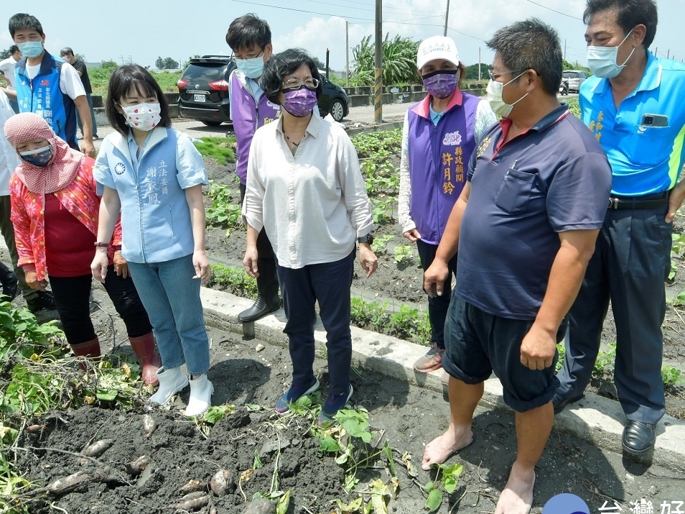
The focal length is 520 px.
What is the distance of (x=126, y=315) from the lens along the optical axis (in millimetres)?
3238

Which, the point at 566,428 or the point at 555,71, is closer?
the point at 555,71

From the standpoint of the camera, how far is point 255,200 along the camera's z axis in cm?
281

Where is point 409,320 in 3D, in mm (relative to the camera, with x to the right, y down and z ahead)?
(470, 447, 3722)

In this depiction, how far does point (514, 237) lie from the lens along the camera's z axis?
199cm

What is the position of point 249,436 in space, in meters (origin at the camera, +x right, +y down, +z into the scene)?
(-0.47, 0.89, 2.65)

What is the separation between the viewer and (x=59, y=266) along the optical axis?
3118mm

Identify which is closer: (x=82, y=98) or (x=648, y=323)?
(x=648, y=323)

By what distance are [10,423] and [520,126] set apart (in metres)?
2.77

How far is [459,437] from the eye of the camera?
260 cm

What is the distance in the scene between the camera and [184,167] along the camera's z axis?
2.75 meters

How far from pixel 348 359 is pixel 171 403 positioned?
112 cm

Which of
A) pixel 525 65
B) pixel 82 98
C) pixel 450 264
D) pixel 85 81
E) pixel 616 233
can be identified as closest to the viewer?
pixel 525 65

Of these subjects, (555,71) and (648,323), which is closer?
(555,71)

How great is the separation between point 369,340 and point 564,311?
5.53 feet

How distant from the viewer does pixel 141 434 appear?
2586mm

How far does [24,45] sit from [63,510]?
3.55 m

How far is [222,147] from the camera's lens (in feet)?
30.8

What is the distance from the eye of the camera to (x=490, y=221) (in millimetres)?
2039

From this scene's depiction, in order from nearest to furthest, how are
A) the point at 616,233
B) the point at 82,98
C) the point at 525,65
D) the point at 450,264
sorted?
the point at 525,65 < the point at 616,233 < the point at 450,264 < the point at 82,98

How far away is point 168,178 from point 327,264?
0.96m

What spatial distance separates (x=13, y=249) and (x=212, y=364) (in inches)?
89.4

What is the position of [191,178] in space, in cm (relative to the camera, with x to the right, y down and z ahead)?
(-80, -42, 275)
